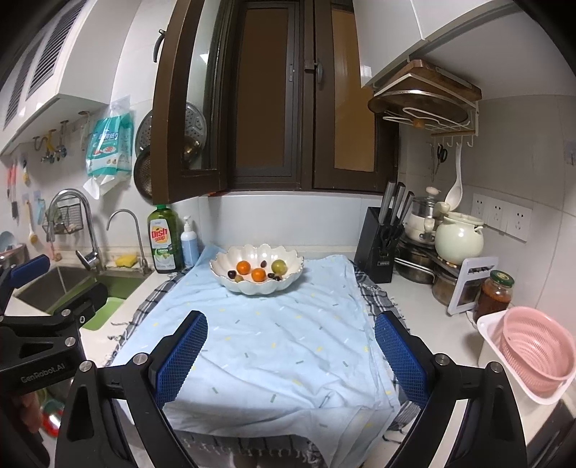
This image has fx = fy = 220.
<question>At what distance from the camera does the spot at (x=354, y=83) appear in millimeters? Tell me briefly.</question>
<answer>Approximately 689 mm.</answer>
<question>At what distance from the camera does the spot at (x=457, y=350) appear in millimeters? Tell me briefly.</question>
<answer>Approximately 360 mm.</answer>
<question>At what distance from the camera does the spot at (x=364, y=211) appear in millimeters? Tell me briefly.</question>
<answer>Approximately 791 mm.</answer>
